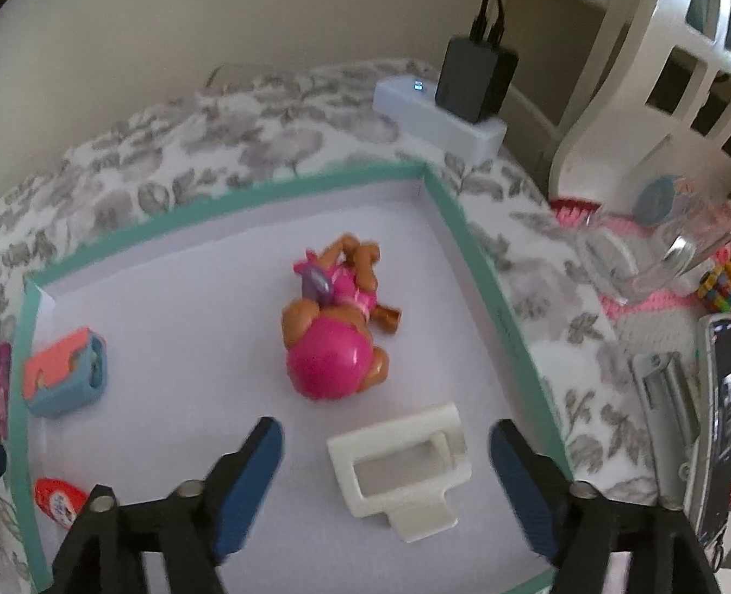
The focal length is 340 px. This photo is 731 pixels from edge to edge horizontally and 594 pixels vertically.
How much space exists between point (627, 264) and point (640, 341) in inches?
2.41

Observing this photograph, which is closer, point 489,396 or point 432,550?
point 432,550

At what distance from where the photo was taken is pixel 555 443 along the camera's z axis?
0.117 meters

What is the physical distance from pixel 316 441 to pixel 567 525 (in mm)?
111

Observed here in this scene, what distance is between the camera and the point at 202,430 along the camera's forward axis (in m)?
0.138

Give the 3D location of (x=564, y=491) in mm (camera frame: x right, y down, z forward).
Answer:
(48, 46, 60)

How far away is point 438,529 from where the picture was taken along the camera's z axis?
97 mm

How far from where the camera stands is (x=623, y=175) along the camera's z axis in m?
0.224

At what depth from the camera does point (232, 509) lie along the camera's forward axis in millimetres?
64

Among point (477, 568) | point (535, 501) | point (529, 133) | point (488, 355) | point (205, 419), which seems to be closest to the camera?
point (535, 501)

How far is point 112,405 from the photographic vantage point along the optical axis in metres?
0.140

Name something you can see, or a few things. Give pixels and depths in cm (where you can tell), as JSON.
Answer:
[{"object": "red-and-white bottle", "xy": [60, 500]}, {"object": "white rack", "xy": [704, 57]}, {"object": "phone", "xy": [725, 416]}, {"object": "power strip", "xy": [437, 120], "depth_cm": 23.5}, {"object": "glass cup", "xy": [666, 253]}, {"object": "coral-and-blue case", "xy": [65, 381]}]

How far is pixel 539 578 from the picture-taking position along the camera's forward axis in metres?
0.093

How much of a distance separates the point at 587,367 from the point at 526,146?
276mm

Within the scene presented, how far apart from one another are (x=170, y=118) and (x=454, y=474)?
39.8cm

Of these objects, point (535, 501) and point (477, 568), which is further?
point (477, 568)

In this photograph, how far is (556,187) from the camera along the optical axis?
0.236m

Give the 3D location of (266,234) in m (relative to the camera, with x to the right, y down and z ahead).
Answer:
(-0.060, -0.039, 0.195)
